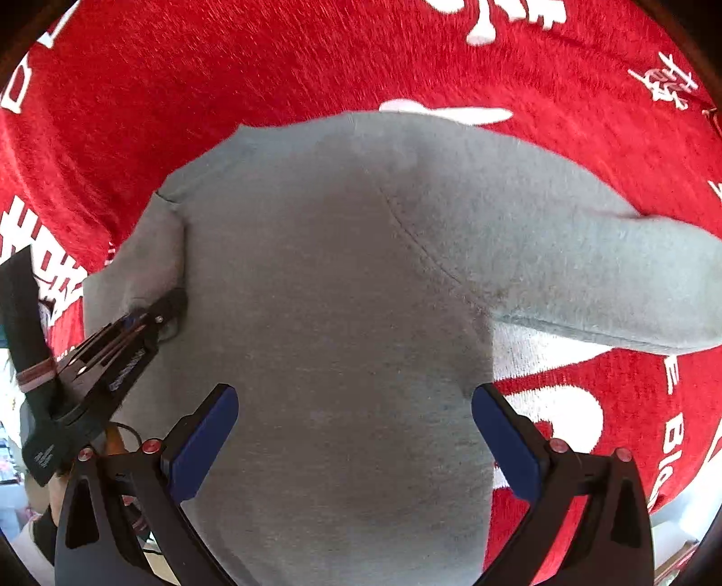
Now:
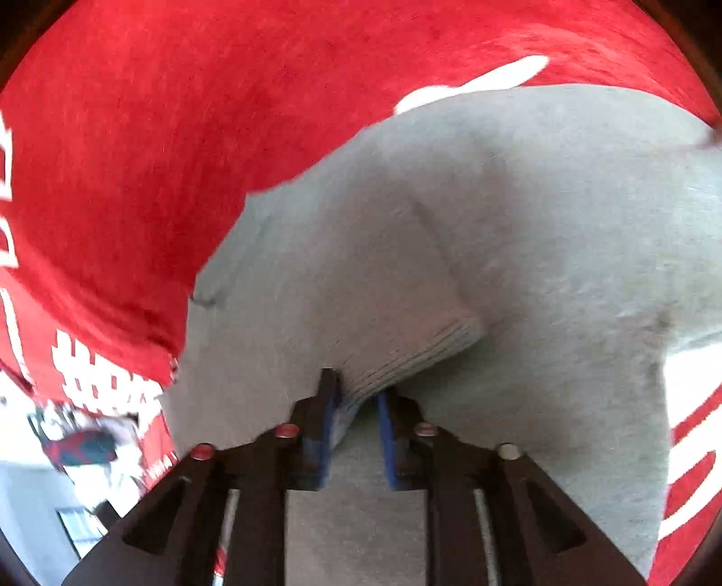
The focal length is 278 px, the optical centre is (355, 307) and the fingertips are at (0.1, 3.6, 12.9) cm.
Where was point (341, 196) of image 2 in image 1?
[308, 155]
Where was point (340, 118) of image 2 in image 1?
[336, 96]
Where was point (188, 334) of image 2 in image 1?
[139, 224]
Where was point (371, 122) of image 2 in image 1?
[355, 109]
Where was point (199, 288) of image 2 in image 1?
[167, 185]
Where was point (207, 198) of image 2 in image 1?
[212, 114]
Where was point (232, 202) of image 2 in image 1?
[228, 124]
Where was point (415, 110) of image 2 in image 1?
[389, 113]
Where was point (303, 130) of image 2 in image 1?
[305, 93]
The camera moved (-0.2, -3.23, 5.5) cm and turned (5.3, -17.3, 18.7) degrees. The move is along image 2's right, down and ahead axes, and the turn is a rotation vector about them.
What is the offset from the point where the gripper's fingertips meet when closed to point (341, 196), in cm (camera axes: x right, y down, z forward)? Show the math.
Same point in image 1: (308, 155)
Lens distortion: too large to triangulate
Depth ~ 16.9 cm
Right of the camera ~ -0.9 cm
Down from the camera ~ -7.2 cm
From the fingertips = (right, down, depth) - fingertips = (-0.9, -7.2, 16.9) - (0.1, 3.6, 12.9) = (-1.0, -10.8, 4.0) cm
Would closing now pinch that exact spot? no
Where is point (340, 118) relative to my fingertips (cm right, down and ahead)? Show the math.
Same point in image 1: (336, 96)
Lens distortion: too large to triangulate
Depth ~ 17.1 cm
Right of the camera ~ -1.1 cm
Down from the camera ~ -14.1 cm
From the fingertips = (right, down, depth) - fingertips = (-1.1, -14.1, 17.1) - (0.1, 3.6, 12.9) = (-1.2, -17.7, 4.2) cm
Would closing now pinch that exact spot? no
